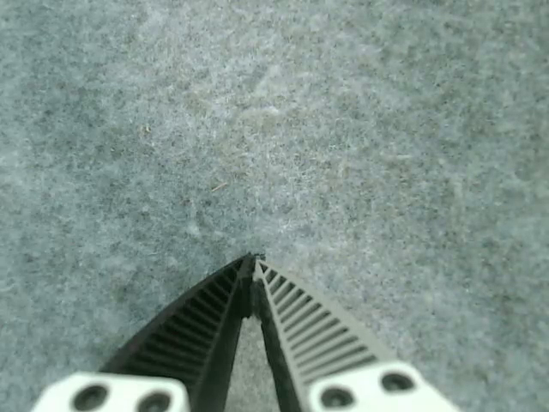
The surface at (261, 202) — depth? Answer in a sentence.
=> The estimated depth of the surface at (261, 202) from the camera is 5 in.
Depth to the surface at (69, 313), please. Answer in a sentence.
=> By my estimate, the surface at (69, 313) is 5 in from the camera.
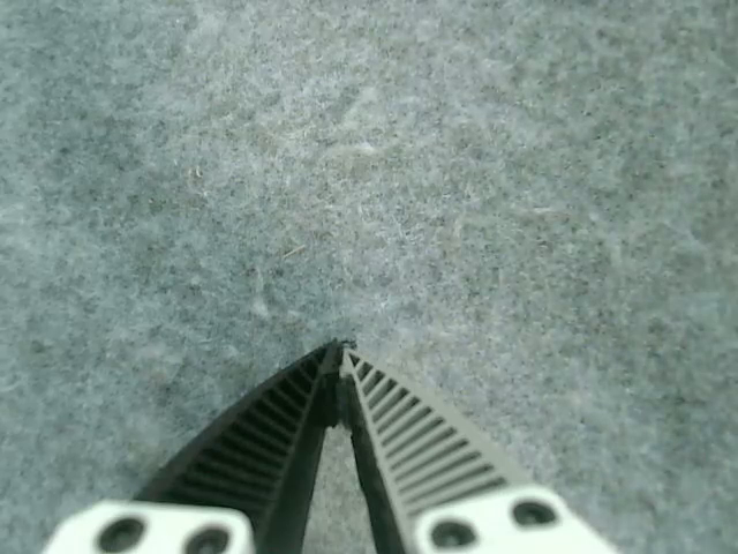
The surface at (245, 212) — depth? Answer in a sentence.
=> The estimated depth of the surface at (245, 212) from the camera is 6 in.
Depth to the surface at (231, 479), please. Answer in a sentence.
=> By my estimate, the surface at (231, 479) is 3 in from the camera.
